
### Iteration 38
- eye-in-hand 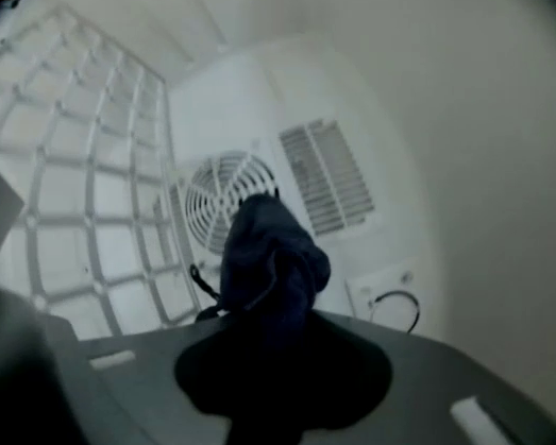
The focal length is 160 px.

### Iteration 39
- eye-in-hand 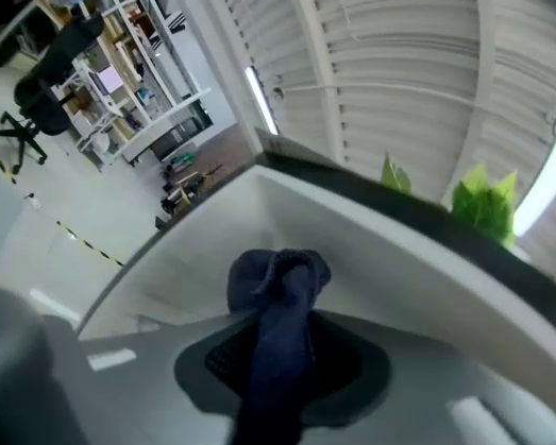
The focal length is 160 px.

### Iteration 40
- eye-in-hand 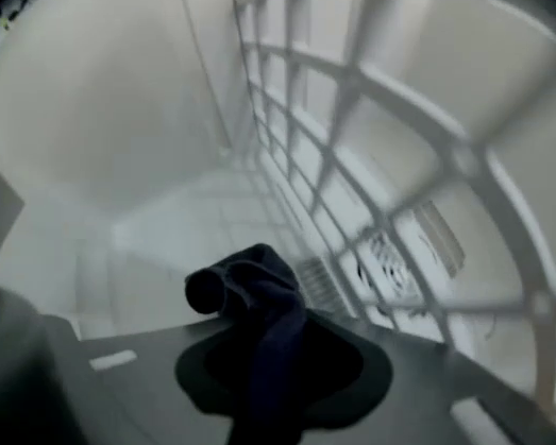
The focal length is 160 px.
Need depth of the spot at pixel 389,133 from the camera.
15.9 cm
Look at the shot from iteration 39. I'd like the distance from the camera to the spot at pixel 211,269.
15.9 cm
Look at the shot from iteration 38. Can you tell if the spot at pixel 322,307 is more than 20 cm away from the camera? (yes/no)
No
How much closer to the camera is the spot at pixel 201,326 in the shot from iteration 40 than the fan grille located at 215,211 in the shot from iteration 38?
3.7 cm
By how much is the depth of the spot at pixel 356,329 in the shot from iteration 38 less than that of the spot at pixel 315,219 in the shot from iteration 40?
5.2 cm
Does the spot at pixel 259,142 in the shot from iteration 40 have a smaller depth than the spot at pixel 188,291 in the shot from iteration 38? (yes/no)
No
